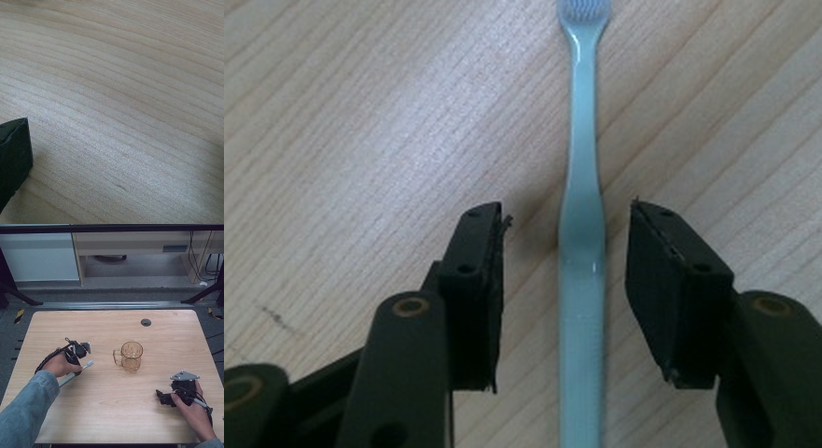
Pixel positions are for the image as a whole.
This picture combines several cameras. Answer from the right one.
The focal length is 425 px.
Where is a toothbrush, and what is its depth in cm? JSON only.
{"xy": [582, 234], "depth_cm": 11.4}
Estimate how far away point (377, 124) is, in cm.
11.6
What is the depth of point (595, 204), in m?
0.11
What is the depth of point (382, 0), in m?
0.11
